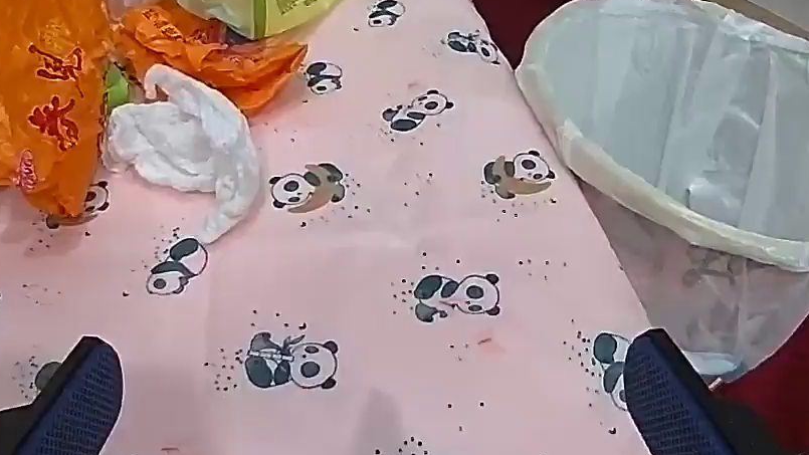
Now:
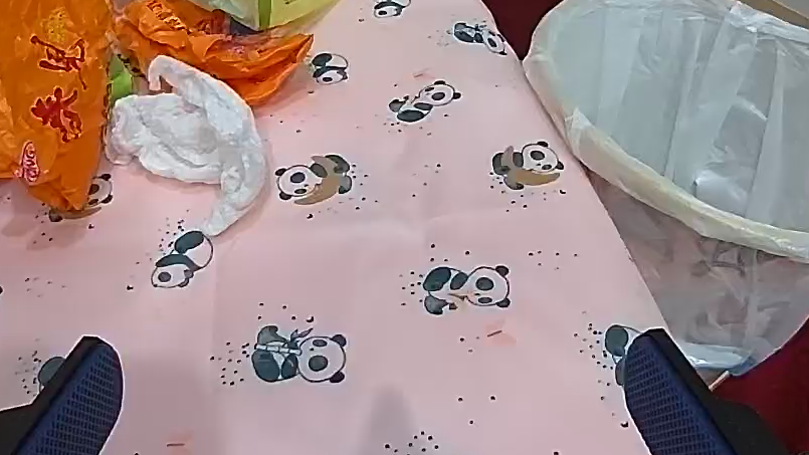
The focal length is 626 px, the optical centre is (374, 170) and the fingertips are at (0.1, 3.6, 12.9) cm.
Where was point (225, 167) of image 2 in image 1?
[220, 175]
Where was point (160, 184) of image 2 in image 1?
[155, 192]
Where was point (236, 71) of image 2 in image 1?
[232, 81]
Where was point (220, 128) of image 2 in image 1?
[215, 136]
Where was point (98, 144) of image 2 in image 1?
[95, 151]
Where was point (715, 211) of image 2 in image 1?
[705, 220]
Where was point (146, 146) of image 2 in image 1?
[142, 154]
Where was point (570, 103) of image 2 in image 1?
[561, 113]
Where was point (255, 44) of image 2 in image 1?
[251, 53]
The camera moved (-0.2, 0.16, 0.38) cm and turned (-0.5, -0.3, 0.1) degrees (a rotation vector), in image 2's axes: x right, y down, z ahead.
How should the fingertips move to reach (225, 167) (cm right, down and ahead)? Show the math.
Match in image 1: (220, 175)
Lens distortion: small
Without the rotation = (220, 175) rotated by (0.5, 0.3, -0.1) degrees = (223, 170)
Disparity in y = 170 - 167 = 3 px, too small to triangulate
Depth ≈ 27.6 cm
Right of the camera = (x - centre x) * depth / focal length = (225 - 374) * 27.6 / 626 = -6.6 cm
Down from the camera = (y - centre y) * depth / focal length = (167 - 170) * 27.6 / 626 = -0.1 cm
From the fingertips = (right, down, depth) - fingertips = (-6.6, -0.1, 27.6) - (0.1, 3.6, 12.9) = (-6.7, -3.7, 14.7) cm
If I closed now, would that point be between the fingertips? no
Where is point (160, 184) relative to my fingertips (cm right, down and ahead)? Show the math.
Match in image 1: (155, 192)
Lens distortion: small
Without the rotation = (155, 192) rotated by (0.5, 0.3, -0.1) degrees = (159, 187)
Disparity in y = 187 - 184 = 3 px, too small to triangulate
Depth ≈ 29.0 cm
Right of the camera ≈ -10.4 cm
Down from the camera ≈ 0.7 cm
From the fingertips = (right, down, depth) - fingertips = (-10.4, 0.7, 29.0) - (0.1, 3.6, 12.9) = (-10.5, -2.9, 16.1) cm
If I closed now, would that point be between the fingertips? no
